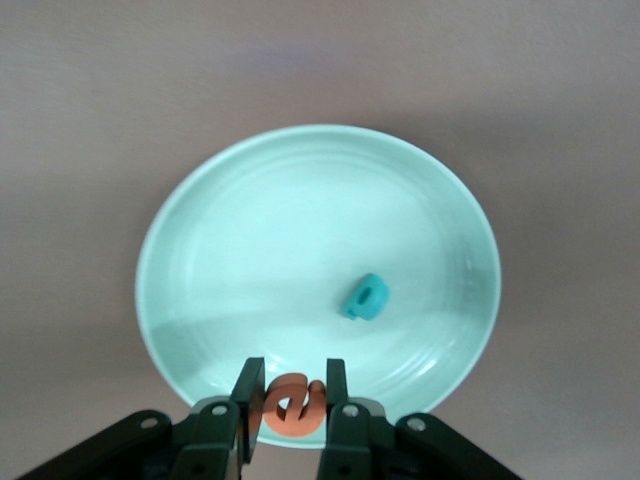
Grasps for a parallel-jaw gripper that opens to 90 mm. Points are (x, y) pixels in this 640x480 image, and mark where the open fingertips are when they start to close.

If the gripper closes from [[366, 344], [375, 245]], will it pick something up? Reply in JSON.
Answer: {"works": true}

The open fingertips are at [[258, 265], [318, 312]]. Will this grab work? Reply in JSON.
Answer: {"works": false, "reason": "misses"}

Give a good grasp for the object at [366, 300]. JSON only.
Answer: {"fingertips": [[339, 282], [388, 315]]}

